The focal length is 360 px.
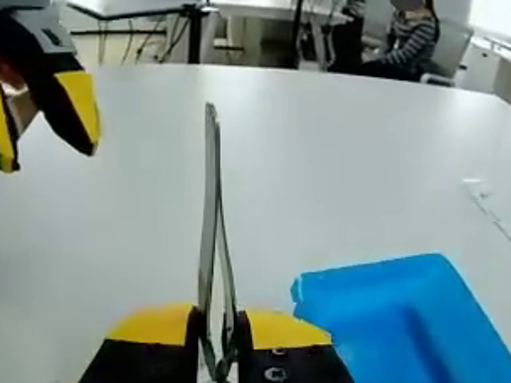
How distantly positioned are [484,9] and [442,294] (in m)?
5.444

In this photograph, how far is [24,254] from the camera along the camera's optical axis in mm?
241

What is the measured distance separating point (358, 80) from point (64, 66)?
28.53 inches

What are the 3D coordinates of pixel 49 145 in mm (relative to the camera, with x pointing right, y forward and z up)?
(-250, 378, 51)

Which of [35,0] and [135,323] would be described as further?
[35,0]

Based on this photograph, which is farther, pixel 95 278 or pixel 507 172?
pixel 507 172

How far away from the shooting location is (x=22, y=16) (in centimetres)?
16.5

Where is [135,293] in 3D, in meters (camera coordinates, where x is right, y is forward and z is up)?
(-0.085, 0.239, -0.075)

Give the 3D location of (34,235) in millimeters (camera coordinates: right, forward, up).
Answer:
(-186, 260, -43)

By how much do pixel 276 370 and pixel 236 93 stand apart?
0.553m

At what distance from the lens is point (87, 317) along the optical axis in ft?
0.695

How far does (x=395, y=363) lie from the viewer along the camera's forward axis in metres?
0.212

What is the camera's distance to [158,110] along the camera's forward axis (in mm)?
495

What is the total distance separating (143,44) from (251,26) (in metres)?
1.379

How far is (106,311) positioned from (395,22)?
222.7 centimetres

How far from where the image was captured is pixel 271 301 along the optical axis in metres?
0.252

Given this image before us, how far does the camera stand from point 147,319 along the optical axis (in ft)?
0.314

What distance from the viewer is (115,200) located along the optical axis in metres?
0.319

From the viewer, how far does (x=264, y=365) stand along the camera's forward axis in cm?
8.1

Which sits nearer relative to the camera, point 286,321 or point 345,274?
point 286,321

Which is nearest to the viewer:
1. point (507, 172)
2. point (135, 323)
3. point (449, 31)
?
point (135, 323)

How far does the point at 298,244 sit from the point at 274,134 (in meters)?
0.207

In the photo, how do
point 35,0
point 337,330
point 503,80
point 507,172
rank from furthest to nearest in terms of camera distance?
1. point 503,80
2. point 507,172
3. point 337,330
4. point 35,0
